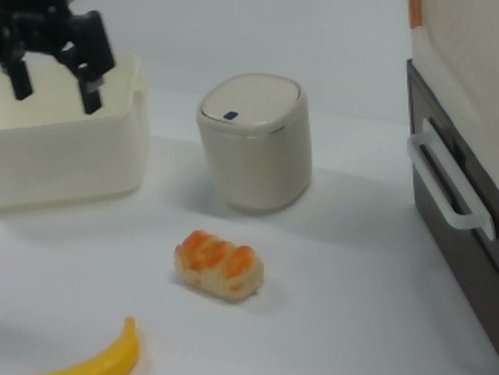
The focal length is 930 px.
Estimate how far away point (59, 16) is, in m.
0.874
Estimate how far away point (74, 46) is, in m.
0.911
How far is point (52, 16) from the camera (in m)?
0.873
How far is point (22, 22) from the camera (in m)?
0.897
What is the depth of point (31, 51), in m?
0.918
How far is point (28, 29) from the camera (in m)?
0.898
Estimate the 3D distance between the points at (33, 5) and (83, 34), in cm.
5.3
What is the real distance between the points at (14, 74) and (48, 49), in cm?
7.9
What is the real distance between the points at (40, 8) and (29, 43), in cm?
5.8
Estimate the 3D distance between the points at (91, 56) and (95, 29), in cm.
2.5
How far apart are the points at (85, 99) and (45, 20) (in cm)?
8.4
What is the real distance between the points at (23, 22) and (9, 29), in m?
0.016
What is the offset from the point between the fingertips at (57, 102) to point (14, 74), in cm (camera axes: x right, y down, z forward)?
-4.4, -2.8, 0.0
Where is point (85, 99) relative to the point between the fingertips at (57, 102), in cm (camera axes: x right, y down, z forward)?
3.6, -0.1, -4.0
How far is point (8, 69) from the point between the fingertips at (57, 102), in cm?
5.9
